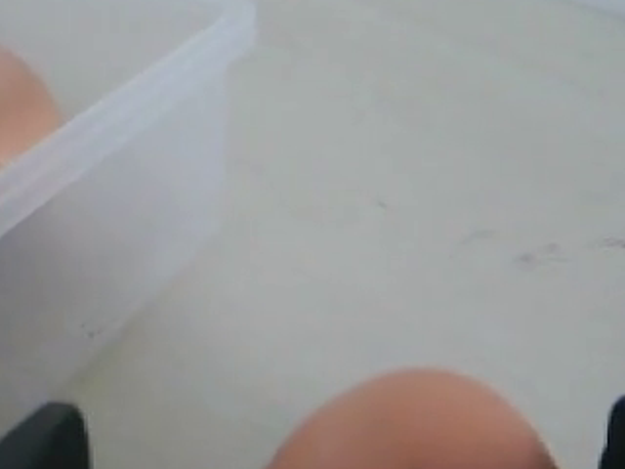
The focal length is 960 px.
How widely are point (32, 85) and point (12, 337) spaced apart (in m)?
0.07

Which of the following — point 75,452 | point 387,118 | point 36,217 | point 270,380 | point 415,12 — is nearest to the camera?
point 75,452

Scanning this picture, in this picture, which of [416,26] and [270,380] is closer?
[270,380]

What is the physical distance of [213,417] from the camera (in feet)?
0.66

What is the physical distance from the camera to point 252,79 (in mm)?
318

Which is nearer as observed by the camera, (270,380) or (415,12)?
(270,380)

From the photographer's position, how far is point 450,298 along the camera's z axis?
23.3 cm

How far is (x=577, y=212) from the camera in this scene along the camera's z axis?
0.26 meters

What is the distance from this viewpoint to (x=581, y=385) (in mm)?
211

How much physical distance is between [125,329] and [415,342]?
6.6cm

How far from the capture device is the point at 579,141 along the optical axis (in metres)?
0.29

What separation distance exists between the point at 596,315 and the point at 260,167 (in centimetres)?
10.3

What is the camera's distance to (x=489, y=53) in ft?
1.11

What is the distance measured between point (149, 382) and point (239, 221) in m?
0.06

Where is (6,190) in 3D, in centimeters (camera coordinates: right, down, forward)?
(-4.9, -0.7, 15.9)

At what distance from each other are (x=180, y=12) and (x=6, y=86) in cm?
4.2

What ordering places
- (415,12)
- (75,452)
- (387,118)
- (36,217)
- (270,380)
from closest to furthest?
(75,452) < (36,217) < (270,380) < (387,118) < (415,12)

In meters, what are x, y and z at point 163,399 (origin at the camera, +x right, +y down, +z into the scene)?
(-0.031, 0.034, 0.203)

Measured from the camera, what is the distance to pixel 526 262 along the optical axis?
0.24 m

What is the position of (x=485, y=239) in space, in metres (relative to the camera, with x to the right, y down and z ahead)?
(0.046, 0.001, 0.253)

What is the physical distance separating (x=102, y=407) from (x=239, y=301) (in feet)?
0.14

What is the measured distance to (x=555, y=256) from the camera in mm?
248

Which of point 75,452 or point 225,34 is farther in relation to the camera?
point 225,34
